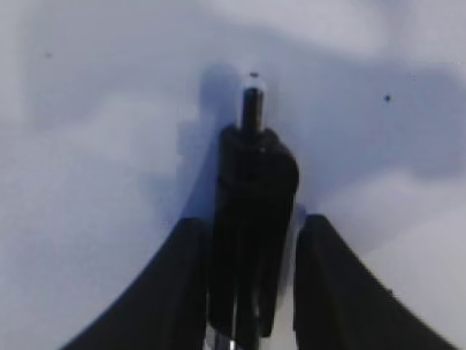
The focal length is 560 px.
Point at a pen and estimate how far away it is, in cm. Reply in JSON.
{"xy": [258, 170], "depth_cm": 10.5}
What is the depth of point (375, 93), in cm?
11.0
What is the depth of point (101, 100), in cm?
10.5
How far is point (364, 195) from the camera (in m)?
0.12
